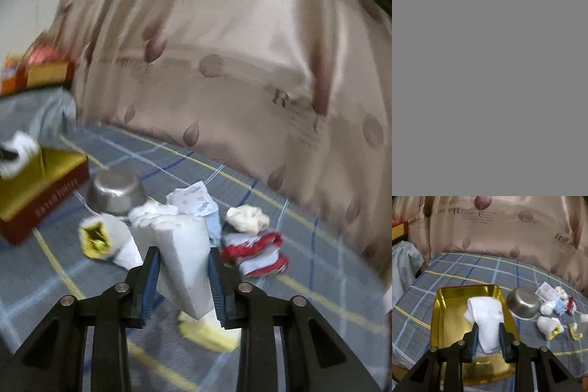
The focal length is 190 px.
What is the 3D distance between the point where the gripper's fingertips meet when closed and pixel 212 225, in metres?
0.161

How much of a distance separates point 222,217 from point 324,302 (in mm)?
271

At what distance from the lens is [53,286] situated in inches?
6.15

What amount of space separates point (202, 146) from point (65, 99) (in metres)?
0.847

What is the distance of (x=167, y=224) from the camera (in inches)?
4.13

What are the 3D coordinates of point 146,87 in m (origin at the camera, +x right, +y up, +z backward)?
(-0.168, 0.387, -0.564)

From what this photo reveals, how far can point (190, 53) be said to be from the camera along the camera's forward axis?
1.454 ft

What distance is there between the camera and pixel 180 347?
0.493 ft

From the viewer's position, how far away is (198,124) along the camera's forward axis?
0.540 metres

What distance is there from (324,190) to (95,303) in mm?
540

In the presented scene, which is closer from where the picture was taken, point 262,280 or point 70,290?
point 70,290

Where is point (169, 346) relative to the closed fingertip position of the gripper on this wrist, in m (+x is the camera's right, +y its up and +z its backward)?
(-0.018, -0.116, -0.022)

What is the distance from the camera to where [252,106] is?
441 millimetres

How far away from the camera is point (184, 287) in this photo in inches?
4.02

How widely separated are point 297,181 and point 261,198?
0.119m

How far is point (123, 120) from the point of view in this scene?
67.4 cm

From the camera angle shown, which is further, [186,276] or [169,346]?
[169,346]

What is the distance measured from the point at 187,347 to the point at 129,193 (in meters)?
0.247

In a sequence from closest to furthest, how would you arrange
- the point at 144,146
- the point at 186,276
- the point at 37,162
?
the point at 186,276
the point at 37,162
the point at 144,146

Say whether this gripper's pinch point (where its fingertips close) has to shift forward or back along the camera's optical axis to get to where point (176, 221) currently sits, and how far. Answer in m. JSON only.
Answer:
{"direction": "back", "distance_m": 0.021}

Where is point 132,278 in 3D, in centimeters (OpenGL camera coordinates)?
(-3.1, -4.0, -8.1)

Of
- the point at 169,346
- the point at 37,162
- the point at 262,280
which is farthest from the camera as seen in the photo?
the point at 37,162

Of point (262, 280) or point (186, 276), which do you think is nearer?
point (186, 276)

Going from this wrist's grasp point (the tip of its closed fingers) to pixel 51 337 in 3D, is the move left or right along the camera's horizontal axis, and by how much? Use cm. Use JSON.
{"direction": "left", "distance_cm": 4.5}

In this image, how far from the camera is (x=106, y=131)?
2.023ft

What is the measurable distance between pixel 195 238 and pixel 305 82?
472 mm

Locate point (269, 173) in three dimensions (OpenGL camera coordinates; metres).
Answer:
(0.207, 0.065, -0.494)
